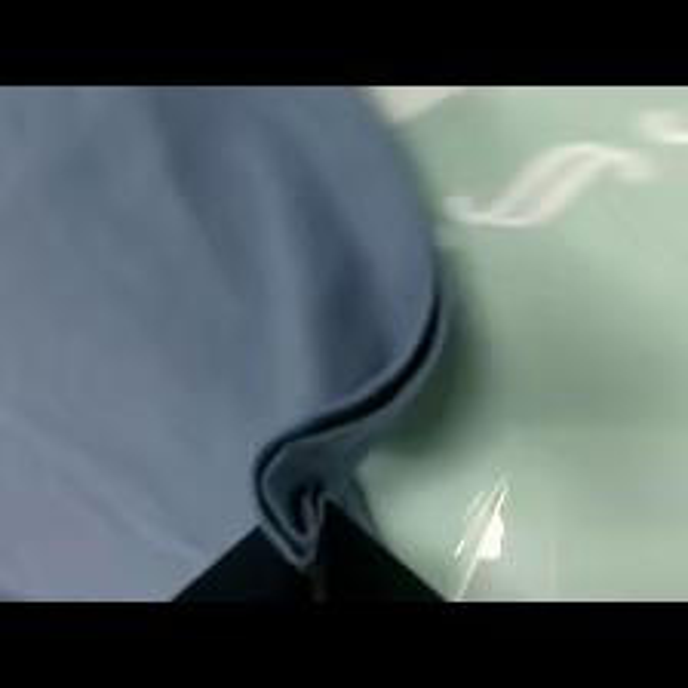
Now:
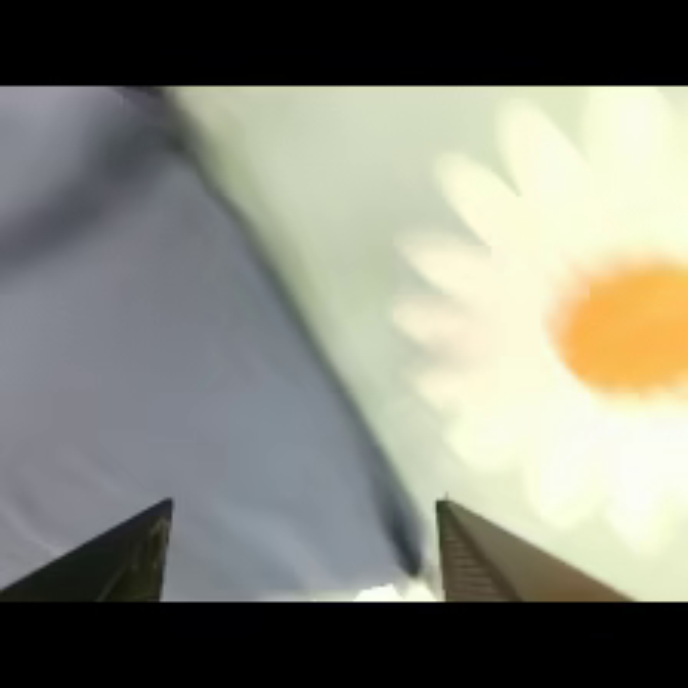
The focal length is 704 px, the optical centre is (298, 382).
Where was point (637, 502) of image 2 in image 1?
out of view
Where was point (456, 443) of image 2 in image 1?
out of view
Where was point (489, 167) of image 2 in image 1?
out of view
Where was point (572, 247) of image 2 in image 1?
out of view
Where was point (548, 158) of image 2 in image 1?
out of view
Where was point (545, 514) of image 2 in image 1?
out of view
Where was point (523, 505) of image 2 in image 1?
out of view
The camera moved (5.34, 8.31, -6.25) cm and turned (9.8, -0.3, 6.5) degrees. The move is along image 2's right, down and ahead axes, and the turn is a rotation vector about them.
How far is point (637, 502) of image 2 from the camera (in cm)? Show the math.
Match in image 1: out of view, so can't triangulate
Depth: about 19.6 cm
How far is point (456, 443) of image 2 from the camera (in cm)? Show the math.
Match in image 1: out of view, so can't triangulate
Depth: about 21.9 cm
